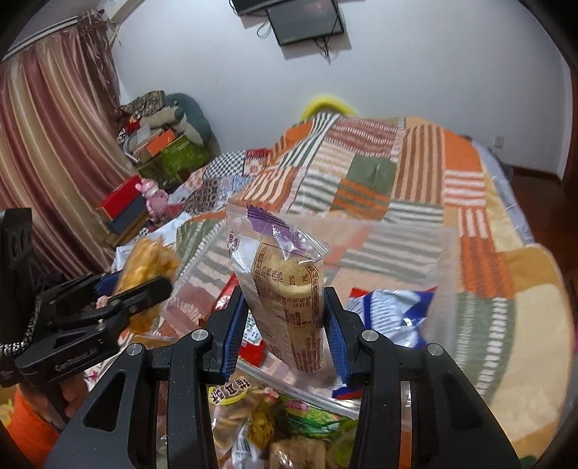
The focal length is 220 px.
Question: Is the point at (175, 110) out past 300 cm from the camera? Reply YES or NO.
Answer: NO

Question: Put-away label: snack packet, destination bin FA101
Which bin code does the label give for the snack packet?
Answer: The label gives bin FA101.

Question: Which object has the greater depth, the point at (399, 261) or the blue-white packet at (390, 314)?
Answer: My answer is the point at (399, 261).

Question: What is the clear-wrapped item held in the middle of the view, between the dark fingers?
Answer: A packet of biscuits or crackers

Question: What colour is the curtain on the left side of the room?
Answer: The curtain is brown.

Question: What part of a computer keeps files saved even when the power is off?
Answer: The storage drive

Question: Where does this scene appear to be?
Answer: It is a bedroom-like room with a bin on a bed or similar surface covered by a patterned cloth.

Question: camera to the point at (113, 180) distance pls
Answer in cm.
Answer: About 132.8 cm.

